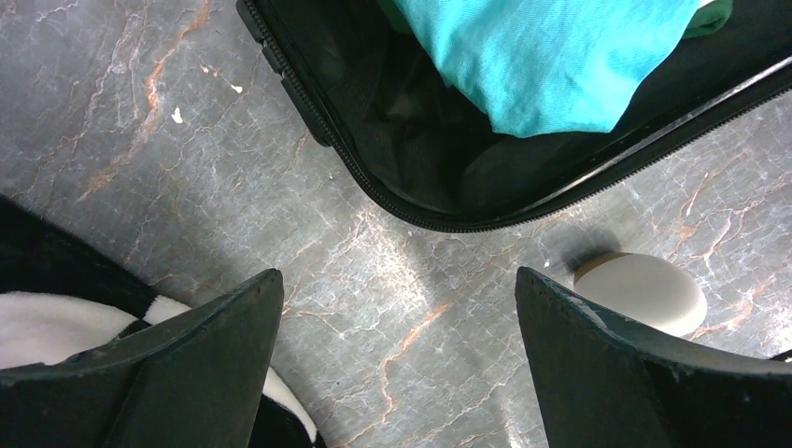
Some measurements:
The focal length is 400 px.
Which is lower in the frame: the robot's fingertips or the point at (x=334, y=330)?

the point at (x=334, y=330)

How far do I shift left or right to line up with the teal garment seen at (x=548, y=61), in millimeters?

62 mm right

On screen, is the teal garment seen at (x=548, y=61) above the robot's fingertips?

yes

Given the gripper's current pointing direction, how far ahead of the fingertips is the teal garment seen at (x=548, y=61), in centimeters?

7.5 cm

